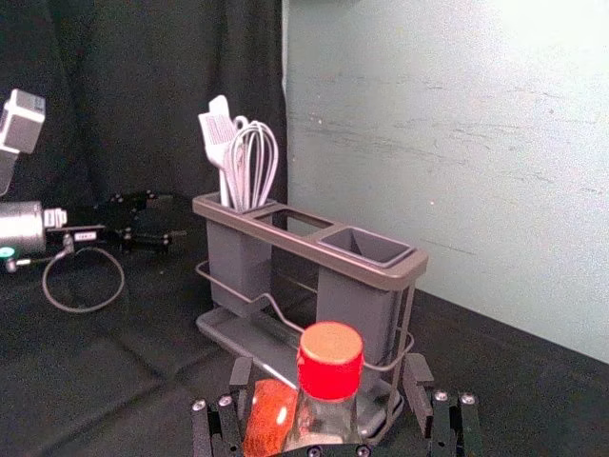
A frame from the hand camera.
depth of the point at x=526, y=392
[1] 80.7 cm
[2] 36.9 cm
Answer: 2
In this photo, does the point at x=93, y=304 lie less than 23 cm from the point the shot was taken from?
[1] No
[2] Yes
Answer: 1
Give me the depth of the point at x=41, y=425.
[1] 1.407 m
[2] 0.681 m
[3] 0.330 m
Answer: 3
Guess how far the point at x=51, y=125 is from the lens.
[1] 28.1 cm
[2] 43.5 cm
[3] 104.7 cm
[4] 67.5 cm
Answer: 4
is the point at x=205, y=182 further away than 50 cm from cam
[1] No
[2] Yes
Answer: 2
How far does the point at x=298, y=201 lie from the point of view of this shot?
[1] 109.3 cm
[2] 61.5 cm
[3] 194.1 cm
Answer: 1
